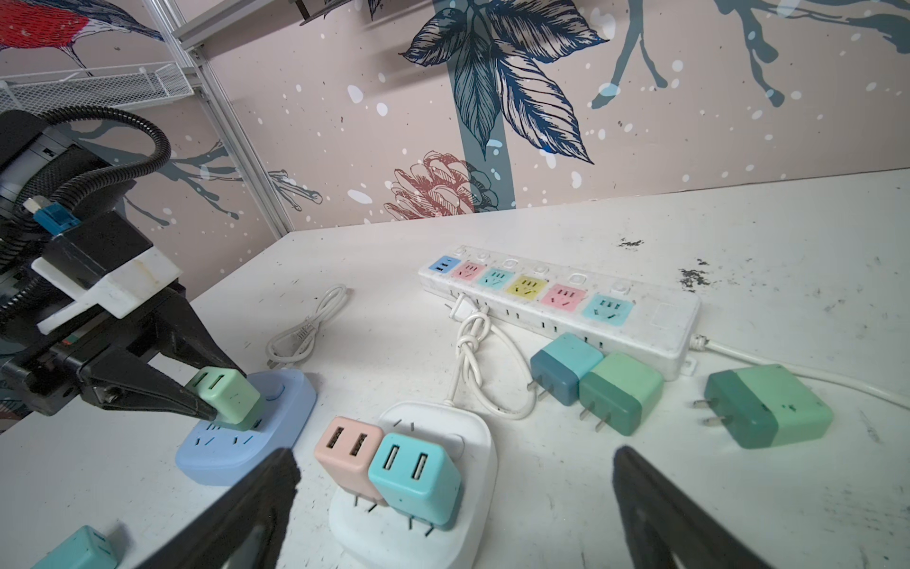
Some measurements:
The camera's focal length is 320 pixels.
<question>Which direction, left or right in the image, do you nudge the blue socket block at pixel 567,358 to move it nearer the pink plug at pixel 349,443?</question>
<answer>left</answer>
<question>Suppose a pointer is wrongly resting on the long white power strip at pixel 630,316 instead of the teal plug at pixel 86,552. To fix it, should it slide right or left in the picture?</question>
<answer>left</answer>
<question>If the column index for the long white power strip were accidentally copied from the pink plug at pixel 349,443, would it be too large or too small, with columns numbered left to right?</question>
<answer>too small</answer>
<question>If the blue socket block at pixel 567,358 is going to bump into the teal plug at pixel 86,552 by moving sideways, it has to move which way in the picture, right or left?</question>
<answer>left</answer>
